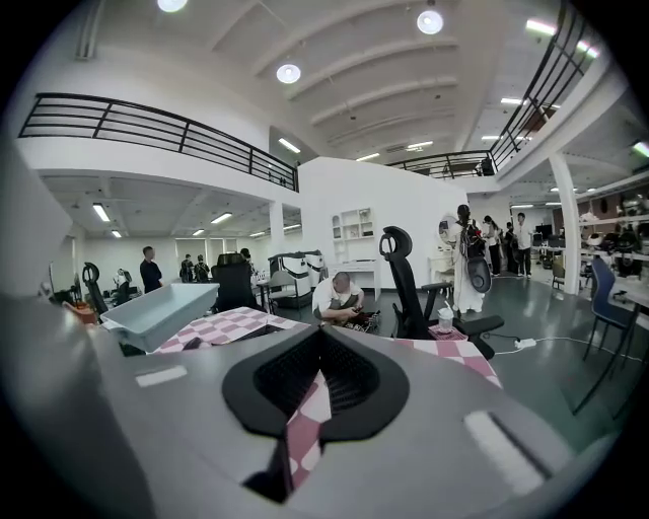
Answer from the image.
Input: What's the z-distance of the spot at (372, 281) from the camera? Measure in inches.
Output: About 134.6 inches.
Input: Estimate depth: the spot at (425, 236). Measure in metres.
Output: About 2.769 metres.
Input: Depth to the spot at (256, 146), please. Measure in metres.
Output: About 3.443 metres.
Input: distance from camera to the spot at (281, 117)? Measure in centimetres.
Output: About 400.2 centimetres.
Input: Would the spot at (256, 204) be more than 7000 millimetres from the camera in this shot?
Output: No.
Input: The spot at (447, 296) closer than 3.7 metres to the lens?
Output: Yes.
